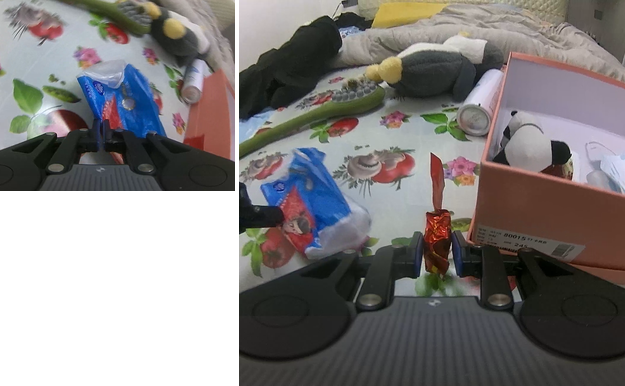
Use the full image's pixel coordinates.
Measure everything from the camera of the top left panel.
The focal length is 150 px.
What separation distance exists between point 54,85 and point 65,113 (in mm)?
43

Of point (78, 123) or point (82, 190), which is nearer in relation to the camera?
point (82, 190)

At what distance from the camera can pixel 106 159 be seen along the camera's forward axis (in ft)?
0.664

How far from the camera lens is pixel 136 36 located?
37.8cm

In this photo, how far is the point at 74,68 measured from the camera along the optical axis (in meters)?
0.232

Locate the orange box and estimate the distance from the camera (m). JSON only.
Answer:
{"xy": [219, 114], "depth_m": 0.290}

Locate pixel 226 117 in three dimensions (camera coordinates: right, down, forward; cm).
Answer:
(23.7, 5.0, 26.2)

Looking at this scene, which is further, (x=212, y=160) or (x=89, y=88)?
(x=89, y=88)

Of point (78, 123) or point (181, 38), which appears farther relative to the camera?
point (181, 38)

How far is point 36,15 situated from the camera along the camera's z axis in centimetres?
22.5

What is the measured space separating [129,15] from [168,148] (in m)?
0.335

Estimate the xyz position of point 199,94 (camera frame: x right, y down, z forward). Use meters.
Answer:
(0.221, 0.001, 0.369)

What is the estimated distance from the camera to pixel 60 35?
24.1 centimetres

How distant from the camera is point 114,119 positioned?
6.53 inches

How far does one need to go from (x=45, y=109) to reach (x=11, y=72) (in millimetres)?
70

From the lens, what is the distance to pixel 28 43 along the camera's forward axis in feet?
0.645

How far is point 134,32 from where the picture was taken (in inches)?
14.35

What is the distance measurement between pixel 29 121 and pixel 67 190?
0.147 metres
